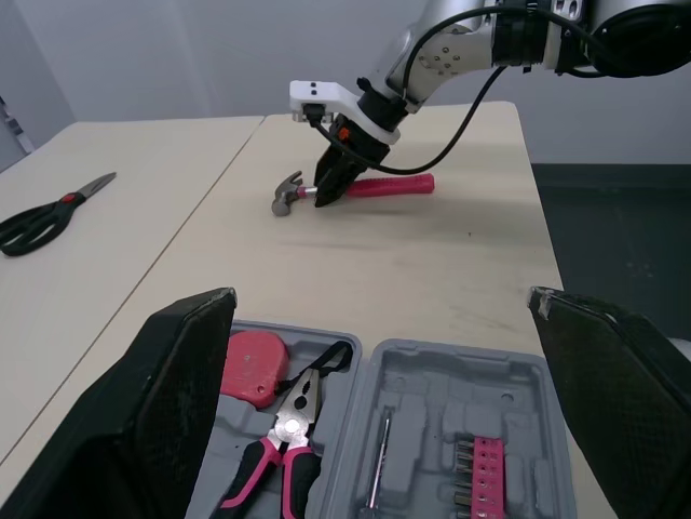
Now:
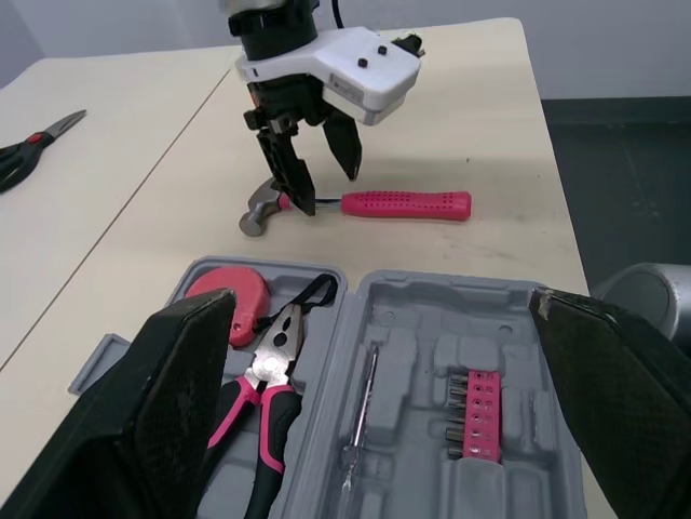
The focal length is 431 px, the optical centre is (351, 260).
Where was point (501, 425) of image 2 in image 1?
[505, 491]
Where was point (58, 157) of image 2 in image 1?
[90, 215]
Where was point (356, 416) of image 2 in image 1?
[372, 479]
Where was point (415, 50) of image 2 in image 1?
moved
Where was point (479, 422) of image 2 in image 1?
[485, 487]
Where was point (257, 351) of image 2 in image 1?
[279, 413]
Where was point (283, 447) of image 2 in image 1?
[304, 507]
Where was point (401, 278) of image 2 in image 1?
[411, 347]
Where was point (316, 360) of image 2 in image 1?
[334, 423]
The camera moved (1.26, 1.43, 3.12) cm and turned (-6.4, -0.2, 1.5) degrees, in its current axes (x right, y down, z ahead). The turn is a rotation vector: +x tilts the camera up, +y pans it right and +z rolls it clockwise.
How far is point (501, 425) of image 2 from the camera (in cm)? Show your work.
Same point in image 1: (505, 491)
Lens distortion: small
With the camera's turn undone = (505, 491) rotated by (6.4, 0.2, -1.5) degrees = (504, 429)
Parallax in y = 429 - 425 = 4 px, too small to triangulate
Depth ≈ 21.5 cm
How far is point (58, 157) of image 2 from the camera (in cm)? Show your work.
Same point in image 1: (90, 215)
Lens distortion: small
With the camera's turn undone = (90, 215) rotated by (6.4, 0.2, -1.5) degrees = (86, 173)
Parallax in x = 86 - 58 = 28 px
Pixels from centre = 86 - 351 = -265 px
Depth = (focal length · move right - pixels from centre · move ahead) / parallax = (431 · 1.26 - (-265) · 3.12) / 28 = (543.06 - (-826.8)) / 28 = 1369.86 / 28 = 48.9 cm
